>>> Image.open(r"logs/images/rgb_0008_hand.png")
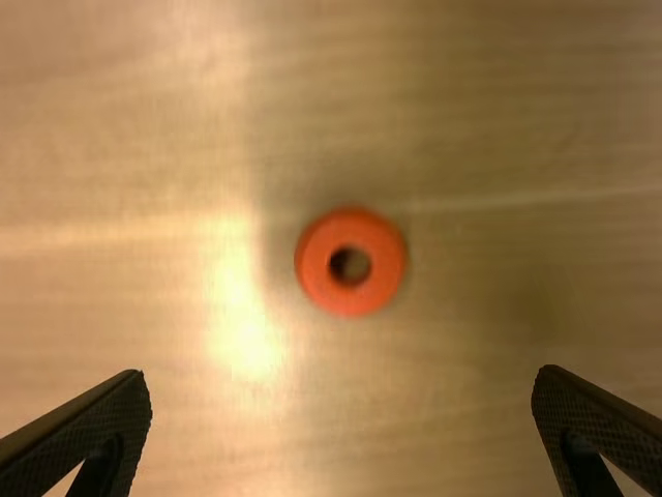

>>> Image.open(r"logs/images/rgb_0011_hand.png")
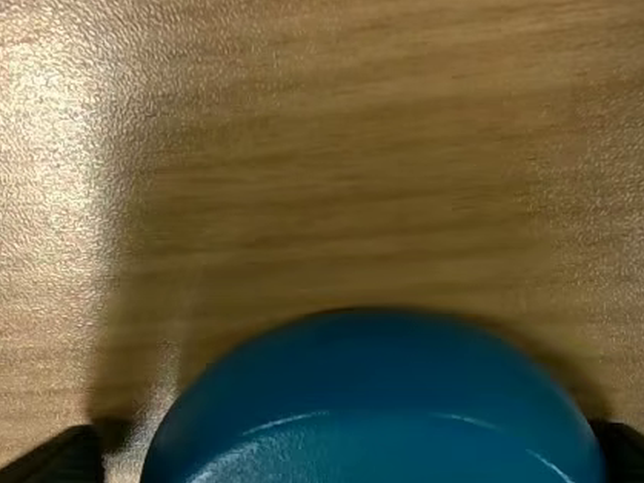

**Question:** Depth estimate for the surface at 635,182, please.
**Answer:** Somewhere near 7.4 cm.

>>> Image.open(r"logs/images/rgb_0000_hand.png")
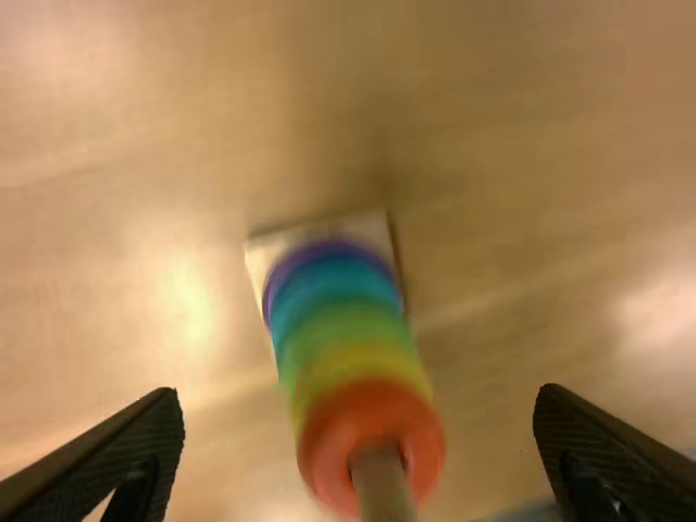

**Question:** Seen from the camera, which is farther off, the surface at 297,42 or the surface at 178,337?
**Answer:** The surface at 178,337 is more distant.

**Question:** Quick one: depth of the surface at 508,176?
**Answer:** Roughly 26.6 cm from the viewpoint.

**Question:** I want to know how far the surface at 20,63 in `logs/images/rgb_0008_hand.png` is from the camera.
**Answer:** Roughly 15.5 cm from the viewpoint.

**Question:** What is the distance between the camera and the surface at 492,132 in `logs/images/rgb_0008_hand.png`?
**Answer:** I'd estimate 15.8 cm.

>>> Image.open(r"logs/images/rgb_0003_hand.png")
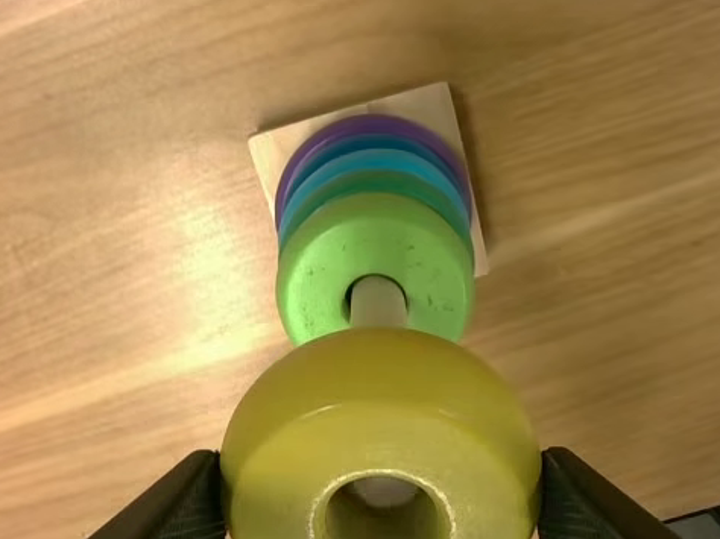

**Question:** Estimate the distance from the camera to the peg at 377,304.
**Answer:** It's about 13.5 cm away.

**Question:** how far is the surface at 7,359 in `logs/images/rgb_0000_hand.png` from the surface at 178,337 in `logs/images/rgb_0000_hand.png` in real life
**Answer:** Around 10.1 cm, point to point.

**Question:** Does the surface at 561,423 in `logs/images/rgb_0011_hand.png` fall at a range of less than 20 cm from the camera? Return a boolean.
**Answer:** True

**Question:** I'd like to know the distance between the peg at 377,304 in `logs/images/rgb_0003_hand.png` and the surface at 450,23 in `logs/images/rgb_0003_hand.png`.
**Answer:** That's roughly 15.8 cm.

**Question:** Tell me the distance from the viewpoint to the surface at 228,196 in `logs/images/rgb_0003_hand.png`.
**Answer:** The camera is 26.7 cm from the surface at 228,196 in `logs/images/rgb_0003_hand.png`.

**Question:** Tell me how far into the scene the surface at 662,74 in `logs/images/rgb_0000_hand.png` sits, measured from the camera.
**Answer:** Somewhere near 26.2 cm.

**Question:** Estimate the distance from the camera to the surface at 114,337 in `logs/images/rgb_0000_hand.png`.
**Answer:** Its depth is about 26.0 cm.

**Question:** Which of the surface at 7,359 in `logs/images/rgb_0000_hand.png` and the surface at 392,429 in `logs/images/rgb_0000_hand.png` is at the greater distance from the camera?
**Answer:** The surface at 7,359 in `logs/images/rgb_0000_hand.png` is more distant.

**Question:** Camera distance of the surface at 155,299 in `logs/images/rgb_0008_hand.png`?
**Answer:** 17.4 cm or so.

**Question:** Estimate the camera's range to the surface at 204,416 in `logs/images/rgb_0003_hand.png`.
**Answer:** The camera is 30.4 cm from the surface at 204,416 in `logs/images/rgb_0003_hand.png`.

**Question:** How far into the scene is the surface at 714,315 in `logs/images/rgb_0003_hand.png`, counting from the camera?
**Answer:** Somewhere near 28.7 cm.

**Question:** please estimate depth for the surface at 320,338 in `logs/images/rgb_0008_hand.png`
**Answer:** Roughly 17.7 cm.

